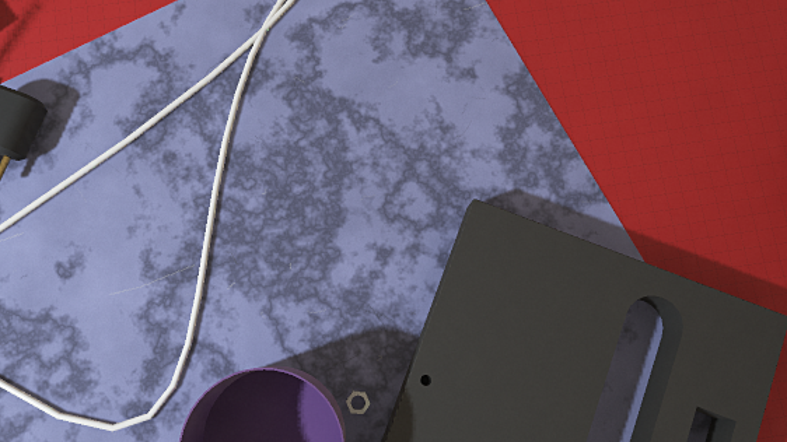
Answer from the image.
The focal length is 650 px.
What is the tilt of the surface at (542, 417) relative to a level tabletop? Approx. 0 deg
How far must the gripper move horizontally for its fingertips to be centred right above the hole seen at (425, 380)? Approx. 4.8 cm
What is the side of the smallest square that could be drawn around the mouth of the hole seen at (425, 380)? Approx. 0.6 cm
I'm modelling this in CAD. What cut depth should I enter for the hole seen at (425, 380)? Approx. 1.3 cm
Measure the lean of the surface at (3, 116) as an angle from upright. Approx. 89 deg
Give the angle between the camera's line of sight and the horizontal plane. Approx. 78 deg
